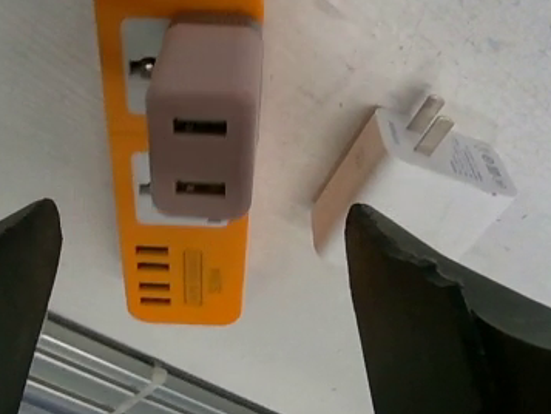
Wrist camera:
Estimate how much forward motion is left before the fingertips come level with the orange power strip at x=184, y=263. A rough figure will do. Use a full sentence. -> The along-axis distance from the fingertips to the orange power strip at x=184, y=263 works out to 3 centimeters.
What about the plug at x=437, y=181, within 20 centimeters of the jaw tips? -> Yes.
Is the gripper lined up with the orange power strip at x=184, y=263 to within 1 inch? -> No.
